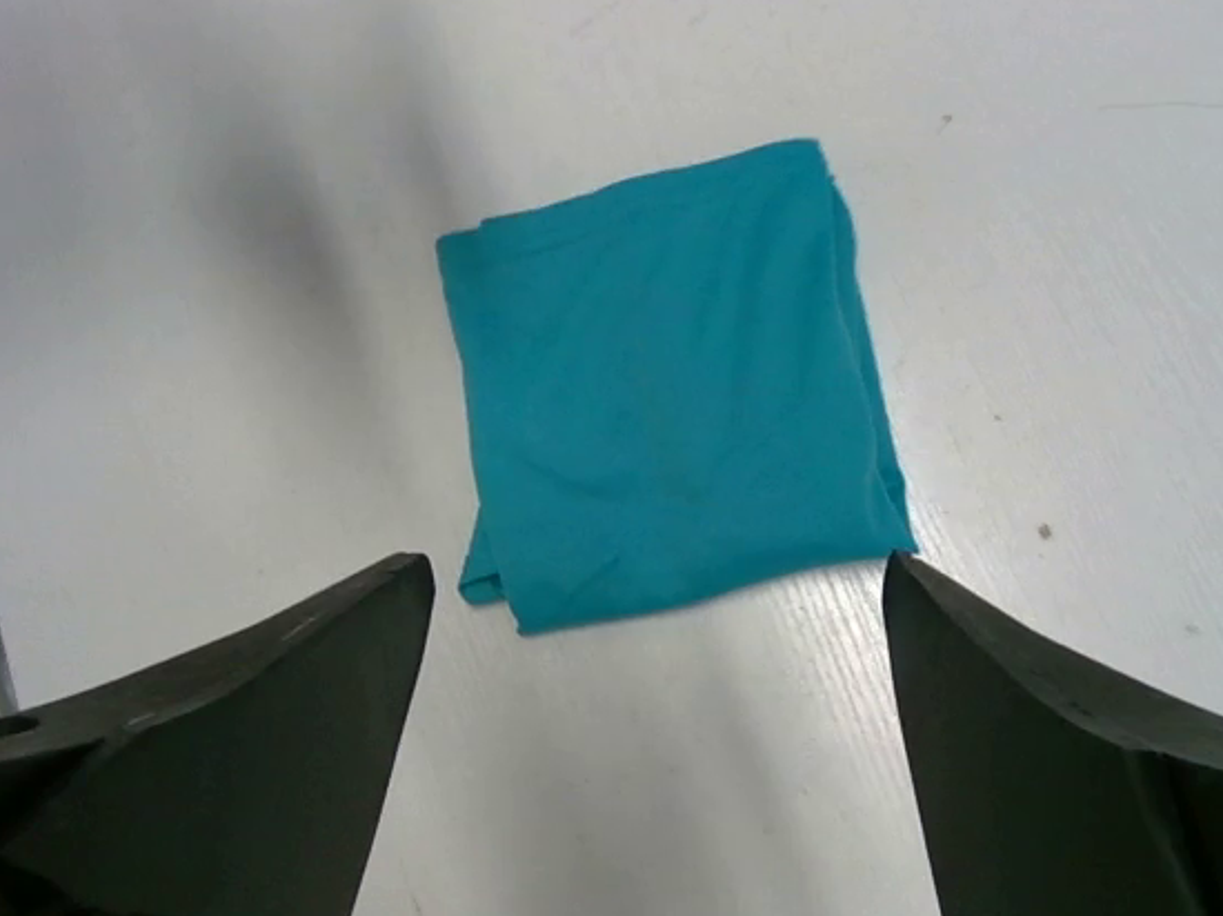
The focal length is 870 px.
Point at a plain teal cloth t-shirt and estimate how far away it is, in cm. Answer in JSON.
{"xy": [679, 427], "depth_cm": 38.4}
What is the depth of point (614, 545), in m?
0.387
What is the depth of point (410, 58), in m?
0.466
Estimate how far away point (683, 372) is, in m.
0.388
